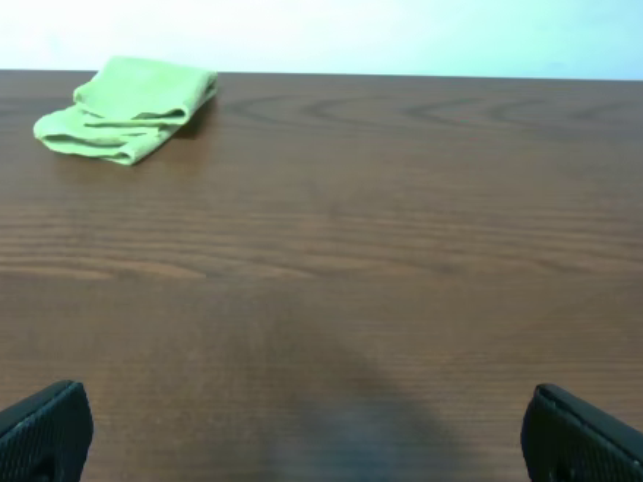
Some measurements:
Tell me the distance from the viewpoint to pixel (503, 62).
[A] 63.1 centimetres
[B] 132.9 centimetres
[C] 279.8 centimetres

A

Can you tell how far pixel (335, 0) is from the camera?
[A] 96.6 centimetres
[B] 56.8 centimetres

B

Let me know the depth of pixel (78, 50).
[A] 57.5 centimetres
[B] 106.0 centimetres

A

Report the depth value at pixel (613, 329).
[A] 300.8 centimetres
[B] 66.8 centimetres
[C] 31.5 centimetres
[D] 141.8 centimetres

C

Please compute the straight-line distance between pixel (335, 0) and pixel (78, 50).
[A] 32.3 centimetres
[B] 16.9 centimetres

A

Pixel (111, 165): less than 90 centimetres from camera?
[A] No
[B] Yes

B

